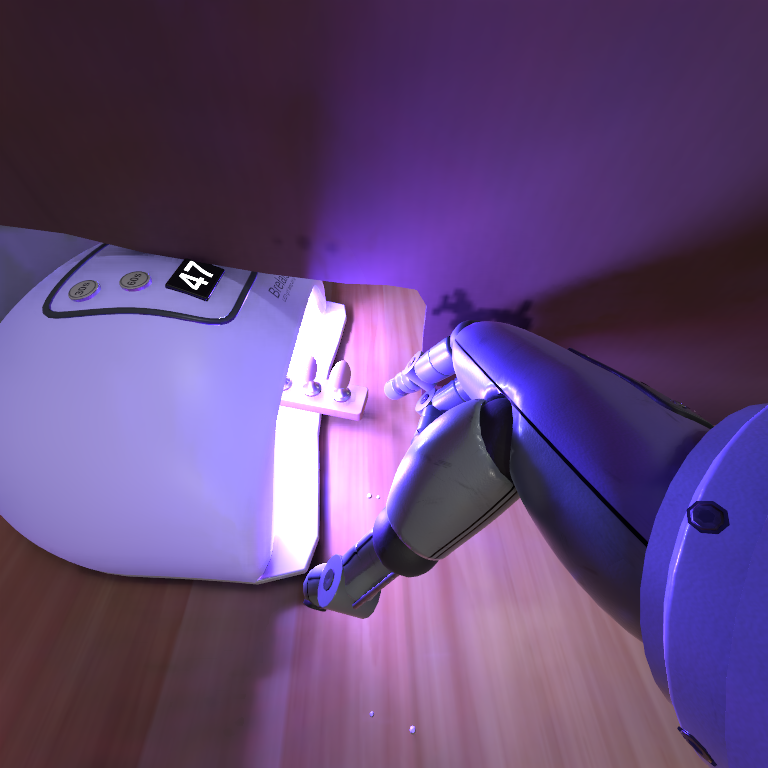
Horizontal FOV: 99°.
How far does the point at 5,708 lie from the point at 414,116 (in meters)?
0.288

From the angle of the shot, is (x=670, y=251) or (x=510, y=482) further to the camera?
(x=670, y=251)

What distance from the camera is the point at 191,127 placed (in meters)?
0.119

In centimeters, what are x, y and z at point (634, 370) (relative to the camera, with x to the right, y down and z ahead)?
(16.0, -0.9, 20.8)

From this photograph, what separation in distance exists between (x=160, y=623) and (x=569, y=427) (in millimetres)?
203

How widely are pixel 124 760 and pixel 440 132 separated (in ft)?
0.889

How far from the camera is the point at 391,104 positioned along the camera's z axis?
0.112 metres

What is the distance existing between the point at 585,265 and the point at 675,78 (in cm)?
6.5

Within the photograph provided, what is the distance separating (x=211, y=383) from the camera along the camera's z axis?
140 millimetres

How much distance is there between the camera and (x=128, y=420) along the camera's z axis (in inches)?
4.95

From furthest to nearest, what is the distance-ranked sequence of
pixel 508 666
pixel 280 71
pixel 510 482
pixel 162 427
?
1. pixel 508 666
2. pixel 162 427
3. pixel 280 71
4. pixel 510 482

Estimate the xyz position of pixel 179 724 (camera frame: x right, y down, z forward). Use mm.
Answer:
(-86, 143, 137)

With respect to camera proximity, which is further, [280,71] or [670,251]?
[670,251]

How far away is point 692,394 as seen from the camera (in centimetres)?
22.4

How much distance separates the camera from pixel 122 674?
0.478ft

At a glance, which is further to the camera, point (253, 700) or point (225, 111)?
point (253, 700)

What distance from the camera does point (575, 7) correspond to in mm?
94

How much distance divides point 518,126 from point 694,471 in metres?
0.125

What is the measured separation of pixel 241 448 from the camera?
0.469 feet

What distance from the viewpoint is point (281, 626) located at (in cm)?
15.9

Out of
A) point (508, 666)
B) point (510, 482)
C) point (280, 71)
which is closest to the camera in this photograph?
point (510, 482)

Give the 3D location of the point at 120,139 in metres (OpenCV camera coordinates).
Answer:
(-0.099, -0.092, 0.123)

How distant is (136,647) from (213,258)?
18.7 centimetres
